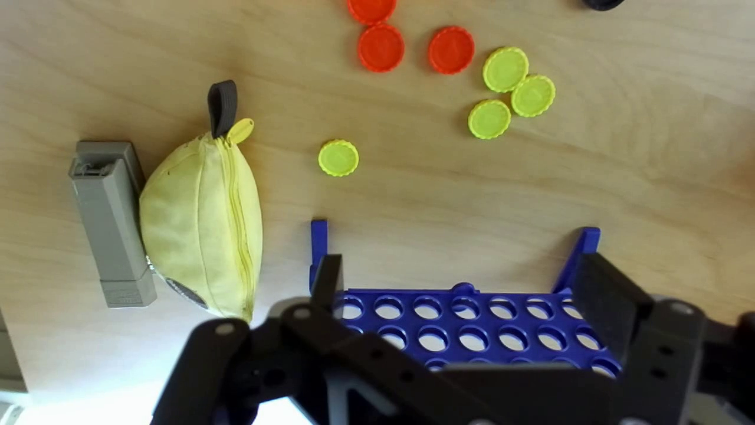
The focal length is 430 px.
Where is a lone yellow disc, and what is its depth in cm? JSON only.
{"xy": [337, 157], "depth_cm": 34.9}
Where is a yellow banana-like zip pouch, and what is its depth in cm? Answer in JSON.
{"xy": [200, 224], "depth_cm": 33.4}
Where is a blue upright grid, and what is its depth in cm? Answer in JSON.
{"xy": [450, 323], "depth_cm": 36.9}
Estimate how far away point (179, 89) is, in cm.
31.0
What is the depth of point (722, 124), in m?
0.35
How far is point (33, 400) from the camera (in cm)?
57.5
